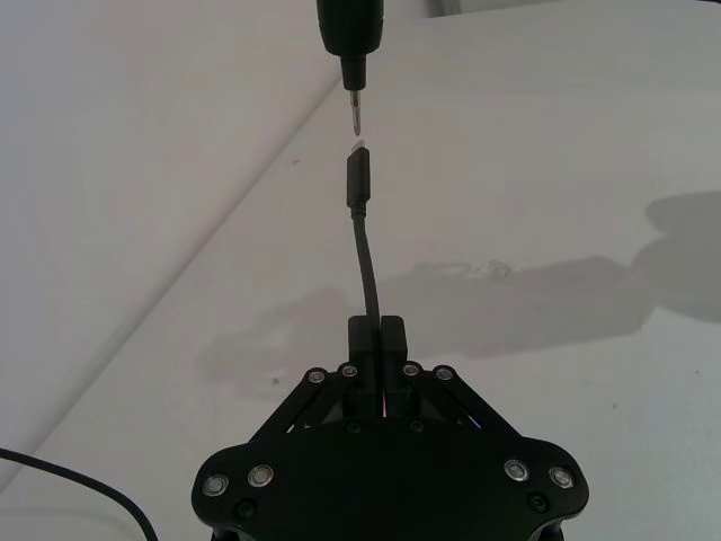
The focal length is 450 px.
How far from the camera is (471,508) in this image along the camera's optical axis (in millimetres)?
96

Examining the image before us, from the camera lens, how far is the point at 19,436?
36.9cm

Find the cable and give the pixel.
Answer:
(363, 241)

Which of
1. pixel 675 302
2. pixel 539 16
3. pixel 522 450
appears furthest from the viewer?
pixel 539 16

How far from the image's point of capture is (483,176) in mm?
405

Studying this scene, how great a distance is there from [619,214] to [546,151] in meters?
0.10

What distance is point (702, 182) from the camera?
0.33m

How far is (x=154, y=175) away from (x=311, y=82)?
0.905 ft

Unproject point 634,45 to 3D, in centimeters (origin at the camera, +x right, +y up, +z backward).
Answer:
(30.5, 25.2, -48.6)

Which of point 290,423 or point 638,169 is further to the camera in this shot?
point 638,169

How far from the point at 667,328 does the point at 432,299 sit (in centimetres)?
14.9

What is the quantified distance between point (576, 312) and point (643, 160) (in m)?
0.17

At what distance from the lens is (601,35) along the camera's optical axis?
0.52 meters

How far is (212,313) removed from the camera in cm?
40.9

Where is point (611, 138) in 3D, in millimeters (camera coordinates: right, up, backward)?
(225, 120, -392)

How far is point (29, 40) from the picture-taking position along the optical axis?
31.0cm

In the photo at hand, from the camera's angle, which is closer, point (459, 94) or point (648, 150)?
point (648, 150)

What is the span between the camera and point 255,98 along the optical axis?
0.52m
